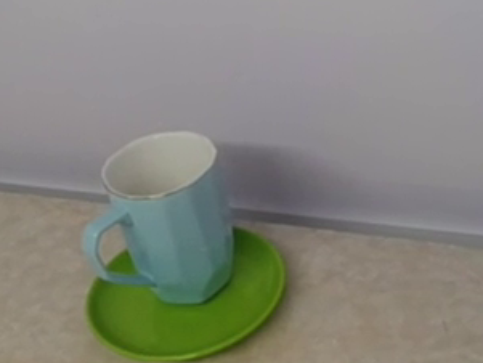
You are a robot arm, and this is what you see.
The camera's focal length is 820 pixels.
Input: Width of the blue mug greater than 15 cm? Return JSON.
Output: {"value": false}
Input: For this image, determine the depth of the green saucer. I need it in centimetres. Return JSON.
Output: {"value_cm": 60.0}
Input: What's the depth of the blue mug in this frame? I need it in centimetres. Return JSON.
Output: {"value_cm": 54.1}
